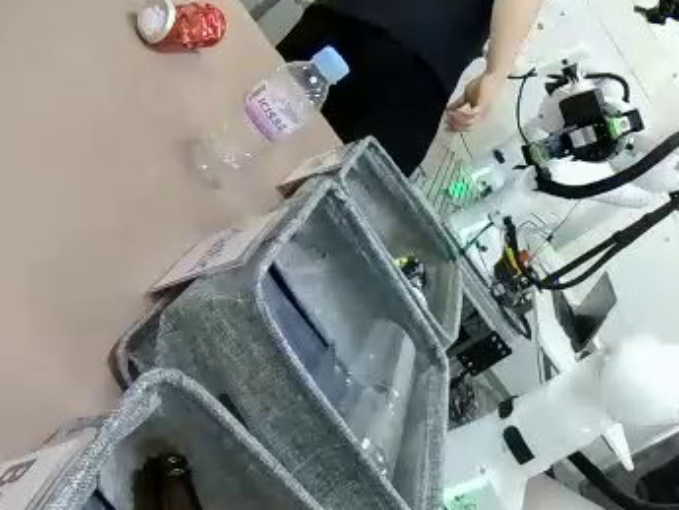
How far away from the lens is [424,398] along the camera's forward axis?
24.68 inches

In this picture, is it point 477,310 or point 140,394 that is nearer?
point 140,394

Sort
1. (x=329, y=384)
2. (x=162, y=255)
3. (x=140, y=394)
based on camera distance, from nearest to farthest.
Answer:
(x=140, y=394) < (x=162, y=255) < (x=329, y=384)

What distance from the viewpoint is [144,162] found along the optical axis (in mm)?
605

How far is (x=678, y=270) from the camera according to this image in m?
3.211

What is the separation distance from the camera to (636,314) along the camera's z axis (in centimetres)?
330.5

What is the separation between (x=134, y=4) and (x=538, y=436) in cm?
74.9

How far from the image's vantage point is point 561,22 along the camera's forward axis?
2993 millimetres

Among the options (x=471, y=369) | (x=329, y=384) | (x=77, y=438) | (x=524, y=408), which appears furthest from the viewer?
(x=471, y=369)

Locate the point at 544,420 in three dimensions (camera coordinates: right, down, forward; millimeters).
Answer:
(276, 223, 920)

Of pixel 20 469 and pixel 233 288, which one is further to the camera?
pixel 233 288

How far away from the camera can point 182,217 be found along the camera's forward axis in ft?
1.992

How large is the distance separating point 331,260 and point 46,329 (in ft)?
1.083

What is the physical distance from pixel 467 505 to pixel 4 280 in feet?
2.476

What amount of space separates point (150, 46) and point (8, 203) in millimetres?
353

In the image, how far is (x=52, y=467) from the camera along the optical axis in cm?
27.4

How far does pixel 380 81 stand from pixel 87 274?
2.891ft

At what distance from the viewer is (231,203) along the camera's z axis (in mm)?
695

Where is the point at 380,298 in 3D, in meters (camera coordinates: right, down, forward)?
(0.040, 0.042, 0.693)

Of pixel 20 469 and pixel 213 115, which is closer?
pixel 20 469

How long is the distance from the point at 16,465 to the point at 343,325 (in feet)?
1.381

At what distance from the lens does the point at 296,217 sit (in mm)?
533

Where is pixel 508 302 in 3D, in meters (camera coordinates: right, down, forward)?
(0.504, 0.138, 2.085)
